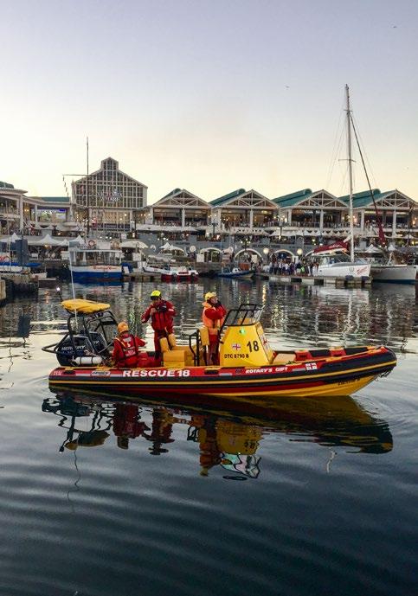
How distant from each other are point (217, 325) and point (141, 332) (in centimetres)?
1196

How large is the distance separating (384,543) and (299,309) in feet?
95.4

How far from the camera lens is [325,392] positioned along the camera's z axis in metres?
12.3

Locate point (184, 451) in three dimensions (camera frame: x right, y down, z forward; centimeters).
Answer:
(-44, 282, 947)

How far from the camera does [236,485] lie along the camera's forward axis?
8.03m

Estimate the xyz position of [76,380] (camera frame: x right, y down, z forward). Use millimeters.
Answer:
(-3373, 2094, 13156)

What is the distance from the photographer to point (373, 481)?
27.0ft

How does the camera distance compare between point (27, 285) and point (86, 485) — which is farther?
point (27, 285)

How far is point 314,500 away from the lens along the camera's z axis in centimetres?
756

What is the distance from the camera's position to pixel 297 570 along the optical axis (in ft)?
19.1

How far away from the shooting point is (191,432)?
34.4ft

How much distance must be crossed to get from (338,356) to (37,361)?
397 inches

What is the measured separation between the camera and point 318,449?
9617 mm

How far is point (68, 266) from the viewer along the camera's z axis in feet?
213

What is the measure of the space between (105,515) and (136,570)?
139 cm

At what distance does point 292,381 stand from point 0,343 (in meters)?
13.5

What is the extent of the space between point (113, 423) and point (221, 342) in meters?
3.27

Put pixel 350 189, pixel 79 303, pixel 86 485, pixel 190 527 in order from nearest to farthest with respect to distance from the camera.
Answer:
pixel 190 527
pixel 86 485
pixel 79 303
pixel 350 189

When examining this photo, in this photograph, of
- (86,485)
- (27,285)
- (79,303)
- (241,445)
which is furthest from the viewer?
(27,285)

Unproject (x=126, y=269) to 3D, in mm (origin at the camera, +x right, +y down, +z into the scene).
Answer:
(-10527, -3657, 66125)

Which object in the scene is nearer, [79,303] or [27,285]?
[79,303]

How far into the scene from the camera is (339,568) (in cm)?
585
